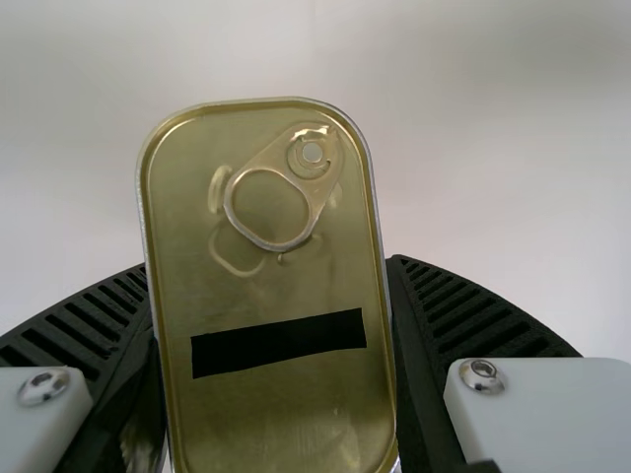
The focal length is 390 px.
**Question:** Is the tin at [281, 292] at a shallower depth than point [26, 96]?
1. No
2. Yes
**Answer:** 2. Yes

